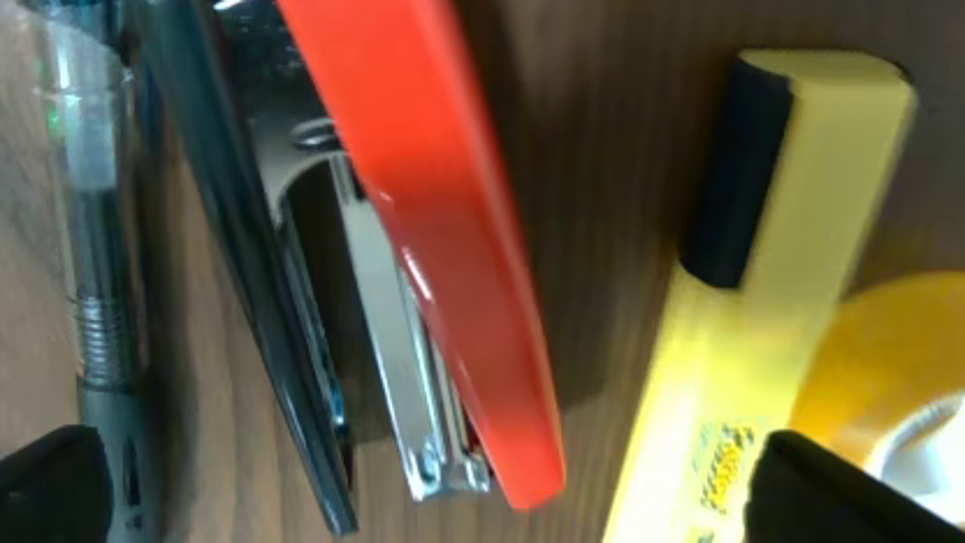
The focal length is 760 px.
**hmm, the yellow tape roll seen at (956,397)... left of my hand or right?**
Right.

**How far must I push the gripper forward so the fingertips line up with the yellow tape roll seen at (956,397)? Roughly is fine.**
3 cm.

